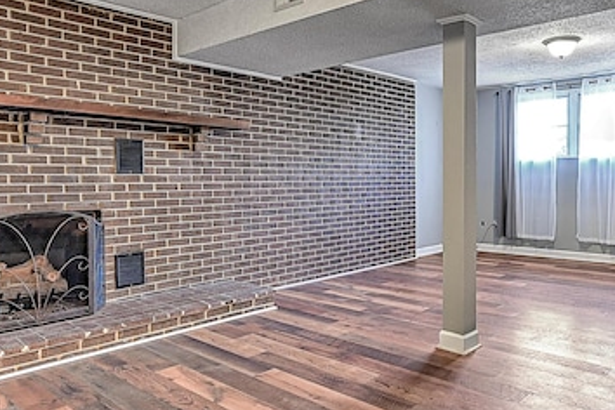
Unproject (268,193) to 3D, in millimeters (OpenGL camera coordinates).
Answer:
(-332, 116, -4905)

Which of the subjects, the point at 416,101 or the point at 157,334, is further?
the point at 416,101

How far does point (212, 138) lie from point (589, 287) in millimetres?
3732

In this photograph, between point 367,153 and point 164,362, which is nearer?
point 164,362

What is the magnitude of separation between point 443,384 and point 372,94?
3.95 m

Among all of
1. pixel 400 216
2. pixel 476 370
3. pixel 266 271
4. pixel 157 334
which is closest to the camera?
pixel 476 370

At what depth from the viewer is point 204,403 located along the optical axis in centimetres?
255

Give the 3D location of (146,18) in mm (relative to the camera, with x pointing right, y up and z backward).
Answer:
(-1196, 1447, -4091)

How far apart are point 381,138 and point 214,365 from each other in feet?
11.9

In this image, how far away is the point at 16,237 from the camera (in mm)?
3657

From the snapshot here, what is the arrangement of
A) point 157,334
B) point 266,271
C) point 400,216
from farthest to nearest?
point 400,216
point 266,271
point 157,334

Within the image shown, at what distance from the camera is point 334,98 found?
5.39m

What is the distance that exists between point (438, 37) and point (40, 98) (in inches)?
102

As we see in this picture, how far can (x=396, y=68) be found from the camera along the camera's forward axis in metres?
5.63

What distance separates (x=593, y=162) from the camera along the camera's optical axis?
18.6 ft

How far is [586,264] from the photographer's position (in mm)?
5580

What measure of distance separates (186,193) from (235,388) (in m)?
2.05

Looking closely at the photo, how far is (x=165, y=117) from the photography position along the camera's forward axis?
390 cm

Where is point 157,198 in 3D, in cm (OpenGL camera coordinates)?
(-113, 6, -422)

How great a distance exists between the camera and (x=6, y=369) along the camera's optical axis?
3.08 meters

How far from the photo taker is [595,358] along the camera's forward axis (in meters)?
2.74

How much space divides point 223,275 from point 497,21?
10.1ft

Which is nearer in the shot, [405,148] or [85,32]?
[85,32]
